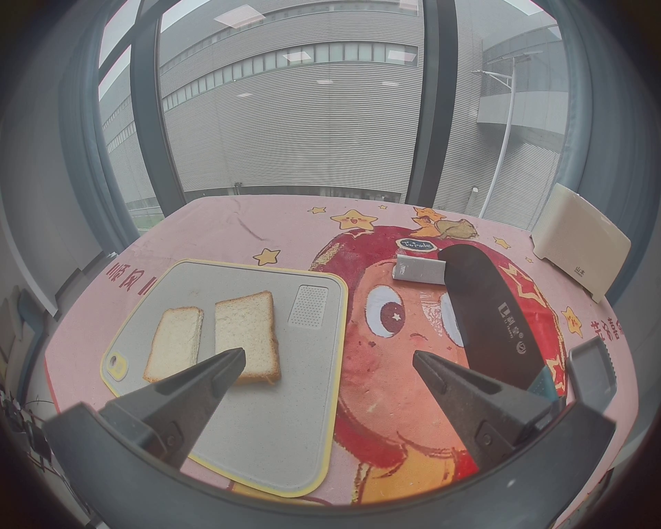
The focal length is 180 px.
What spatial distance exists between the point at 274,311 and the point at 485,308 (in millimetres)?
185

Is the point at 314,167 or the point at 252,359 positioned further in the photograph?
the point at 314,167

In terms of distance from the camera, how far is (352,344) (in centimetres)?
14.2

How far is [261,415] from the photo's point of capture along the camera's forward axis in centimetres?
9.5

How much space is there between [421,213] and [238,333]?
0.381 metres

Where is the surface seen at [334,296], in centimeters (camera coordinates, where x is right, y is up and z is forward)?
(0.3, -3.0, 17.8)

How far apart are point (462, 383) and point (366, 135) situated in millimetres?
811

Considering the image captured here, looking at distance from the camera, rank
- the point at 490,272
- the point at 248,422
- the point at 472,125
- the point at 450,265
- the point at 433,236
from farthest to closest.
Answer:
1. the point at 472,125
2. the point at 433,236
3. the point at 450,265
4. the point at 490,272
5. the point at 248,422

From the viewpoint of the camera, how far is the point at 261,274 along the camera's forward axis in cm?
20.0

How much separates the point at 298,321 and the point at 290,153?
2.664 feet

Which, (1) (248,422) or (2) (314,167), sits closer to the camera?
(1) (248,422)

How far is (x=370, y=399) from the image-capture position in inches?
4.23

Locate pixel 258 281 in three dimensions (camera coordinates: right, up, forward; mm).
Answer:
(-81, -18, 192)

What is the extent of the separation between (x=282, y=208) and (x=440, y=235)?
0.989ft

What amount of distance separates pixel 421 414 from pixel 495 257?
11.11 inches

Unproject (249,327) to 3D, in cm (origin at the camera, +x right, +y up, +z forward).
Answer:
(-6.7, -5.1, 13.6)

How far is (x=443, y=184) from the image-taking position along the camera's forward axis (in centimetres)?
64.0

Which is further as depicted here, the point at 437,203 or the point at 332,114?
the point at 437,203

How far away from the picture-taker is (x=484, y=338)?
11.0 cm

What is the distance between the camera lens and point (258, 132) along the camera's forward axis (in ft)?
2.216

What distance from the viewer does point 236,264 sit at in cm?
21.4

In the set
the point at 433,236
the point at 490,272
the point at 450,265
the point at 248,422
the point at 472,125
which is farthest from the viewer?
the point at 472,125

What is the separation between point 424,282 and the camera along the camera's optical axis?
0.612 ft
